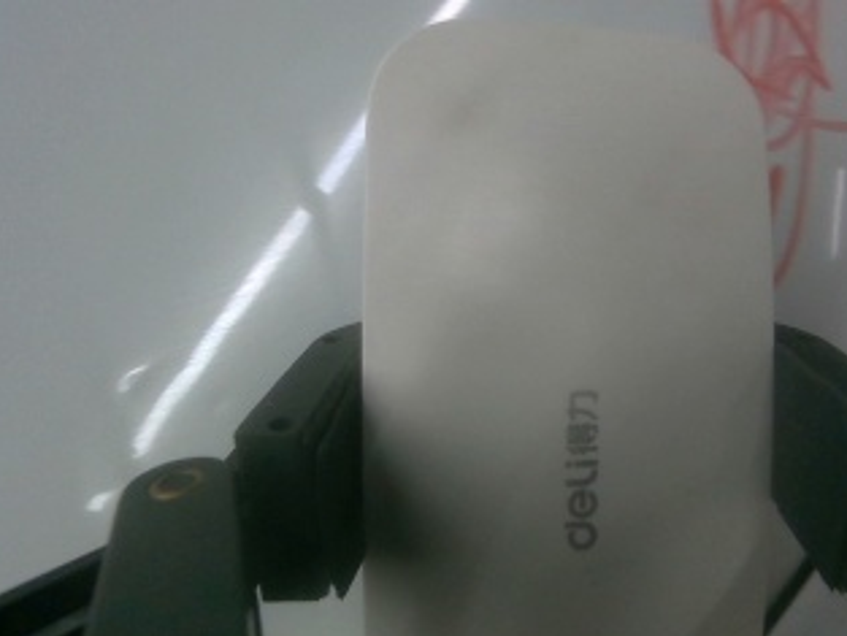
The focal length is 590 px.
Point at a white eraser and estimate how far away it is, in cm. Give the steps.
Pixel: (561, 336)
Edge pixels: (363, 335), (772, 335)
Size in pixels = 772 − 363 = 409 px
True size ≈ 6.1 cm
Distance from the camera = focal length × true size / size in pixels = 590 × 6.1 / 409 = 8.8 cm
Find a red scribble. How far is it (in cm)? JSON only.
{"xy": [799, 93], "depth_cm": 11.7}
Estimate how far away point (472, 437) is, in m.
0.083
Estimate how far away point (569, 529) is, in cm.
8.4
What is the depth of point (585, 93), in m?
0.086
